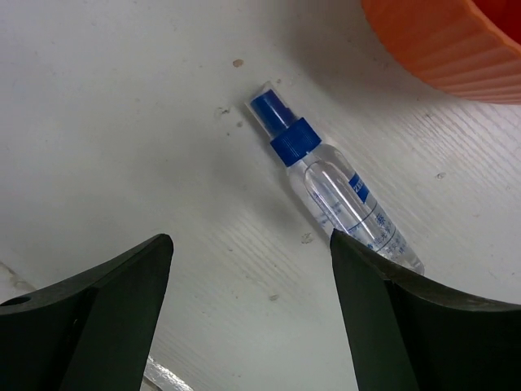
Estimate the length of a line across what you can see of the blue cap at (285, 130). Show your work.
Real size ≈ 3.8 cm
Opposite edges: (258, 95), (305, 155)
Apparent size = √((305 - 258)² + (155 - 95)²) = 76 px
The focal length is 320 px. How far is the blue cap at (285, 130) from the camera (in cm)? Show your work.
Distance = focal length · real size / apparent size = 320 · 3.8 / 76 = 16.0 cm
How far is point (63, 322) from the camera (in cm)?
6.9
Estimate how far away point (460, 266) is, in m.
0.193
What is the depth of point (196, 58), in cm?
17.6
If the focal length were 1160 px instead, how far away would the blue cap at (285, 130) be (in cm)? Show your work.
Distance = focal length · real size / apparent size = 1160 · 3.8 / 76 = 58.0 cm
